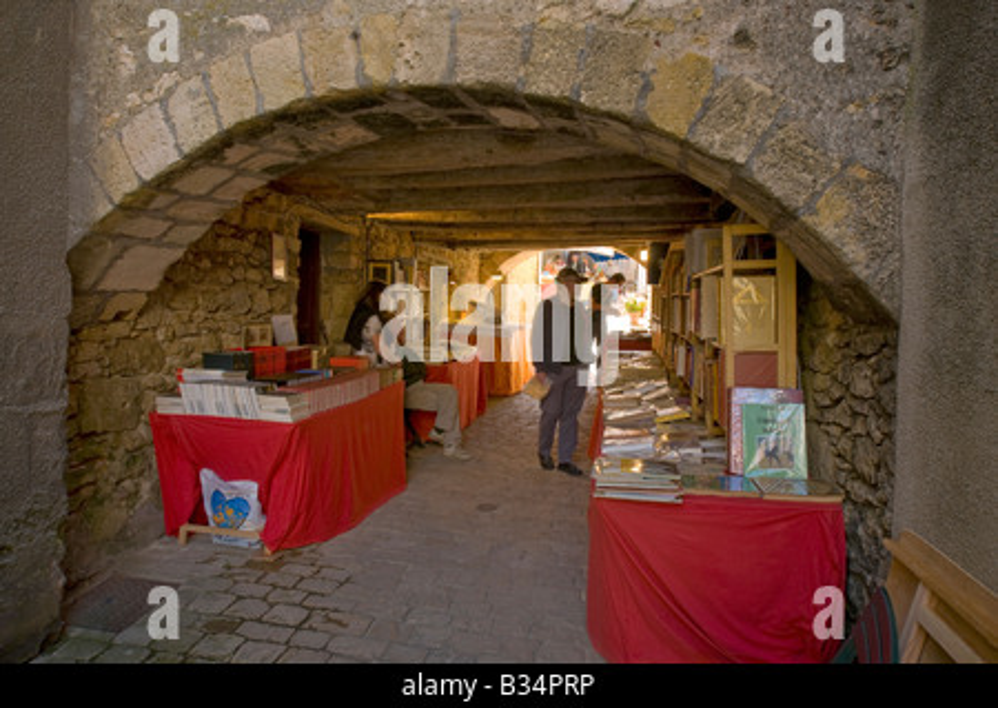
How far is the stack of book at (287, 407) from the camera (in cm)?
307.4
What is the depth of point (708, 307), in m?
3.029
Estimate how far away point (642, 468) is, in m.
2.273
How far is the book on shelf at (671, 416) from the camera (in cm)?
352.9
